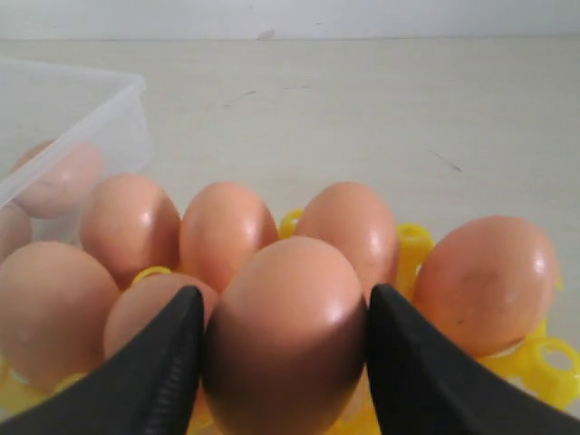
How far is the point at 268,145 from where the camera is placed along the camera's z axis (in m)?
0.331

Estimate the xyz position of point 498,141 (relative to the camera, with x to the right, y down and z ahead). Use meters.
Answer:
(0.144, -0.039, 0.308)

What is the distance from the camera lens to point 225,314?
104mm

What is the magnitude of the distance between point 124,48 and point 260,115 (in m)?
0.239

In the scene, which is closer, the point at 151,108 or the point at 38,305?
the point at 38,305

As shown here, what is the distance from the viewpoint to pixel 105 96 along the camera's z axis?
312 mm

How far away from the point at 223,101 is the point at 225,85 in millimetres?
31

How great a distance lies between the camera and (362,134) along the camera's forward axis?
0.331 m

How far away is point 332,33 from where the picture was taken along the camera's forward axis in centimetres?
47.0

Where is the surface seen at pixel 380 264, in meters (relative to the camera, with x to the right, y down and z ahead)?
(0.033, 0.023, 0.160)

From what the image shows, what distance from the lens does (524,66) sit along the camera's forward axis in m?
0.388

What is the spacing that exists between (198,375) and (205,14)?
45.3cm

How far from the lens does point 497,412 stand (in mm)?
65

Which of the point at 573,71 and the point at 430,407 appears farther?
the point at 573,71

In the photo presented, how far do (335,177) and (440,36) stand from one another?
0.810ft

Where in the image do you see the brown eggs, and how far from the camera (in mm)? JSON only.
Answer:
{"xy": [285, 327], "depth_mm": 97}

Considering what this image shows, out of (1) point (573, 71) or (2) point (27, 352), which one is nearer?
(2) point (27, 352)

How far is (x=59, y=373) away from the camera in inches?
5.78
